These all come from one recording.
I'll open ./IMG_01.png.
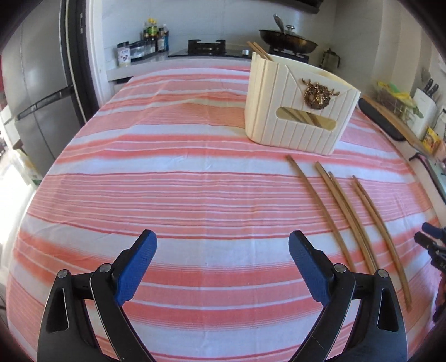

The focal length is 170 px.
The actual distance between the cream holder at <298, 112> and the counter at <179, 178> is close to 176 mm.
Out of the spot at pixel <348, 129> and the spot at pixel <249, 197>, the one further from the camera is the spot at pixel <348, 129>.
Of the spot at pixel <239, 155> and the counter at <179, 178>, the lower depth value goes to the counter at <179, 178>.
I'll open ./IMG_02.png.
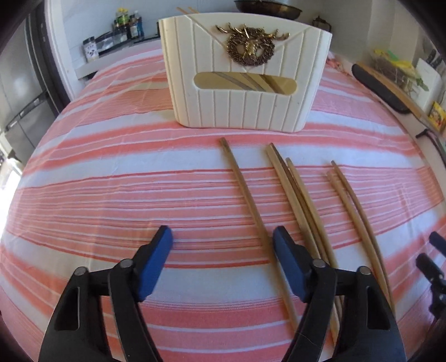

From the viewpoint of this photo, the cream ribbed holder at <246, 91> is 144 mm away.
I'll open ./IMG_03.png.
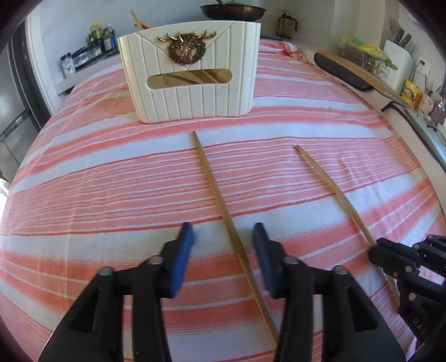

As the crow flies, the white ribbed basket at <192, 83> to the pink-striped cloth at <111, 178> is 135 mm.
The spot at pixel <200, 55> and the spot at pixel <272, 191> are 151 mm apart.
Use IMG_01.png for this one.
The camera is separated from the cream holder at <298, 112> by 199 mm.
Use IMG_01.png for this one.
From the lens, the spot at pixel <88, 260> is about 118 mm away.
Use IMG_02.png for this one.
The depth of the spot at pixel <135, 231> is 119 mm.
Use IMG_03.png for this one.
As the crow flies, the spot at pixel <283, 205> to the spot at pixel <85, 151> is 246 mm.
